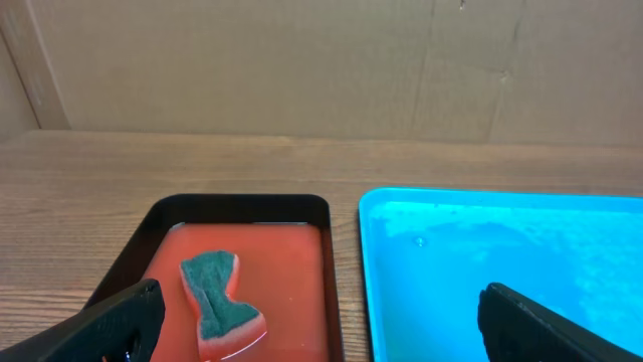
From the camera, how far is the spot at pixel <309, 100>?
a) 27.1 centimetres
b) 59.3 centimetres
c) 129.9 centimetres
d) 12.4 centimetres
b
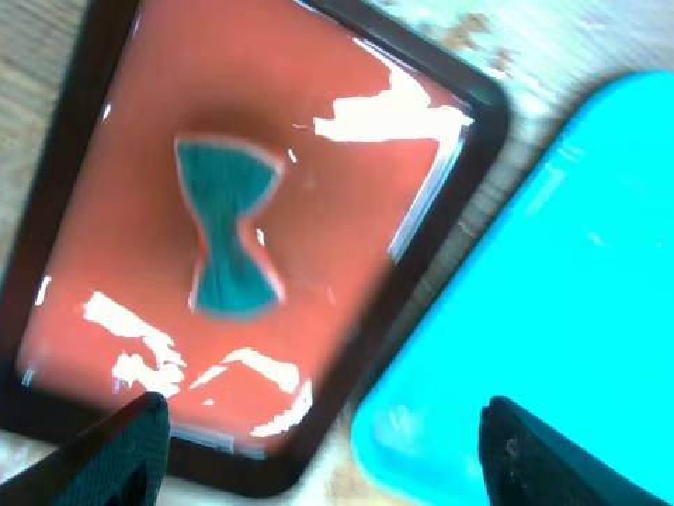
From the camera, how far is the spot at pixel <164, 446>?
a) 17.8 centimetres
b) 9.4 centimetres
b
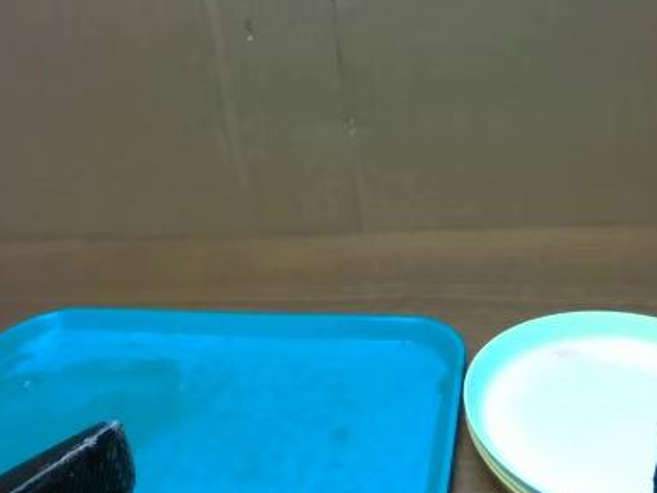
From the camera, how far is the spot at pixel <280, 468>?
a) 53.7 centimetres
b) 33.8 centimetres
b
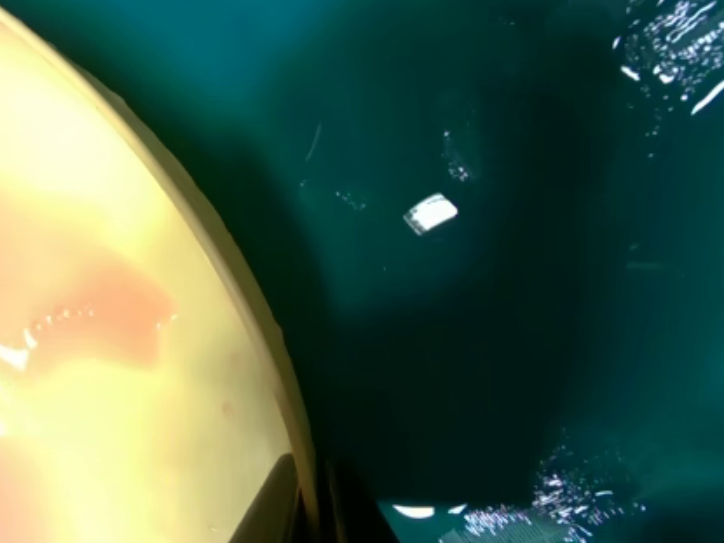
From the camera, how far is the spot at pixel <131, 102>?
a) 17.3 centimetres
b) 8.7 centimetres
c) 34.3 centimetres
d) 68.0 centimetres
b
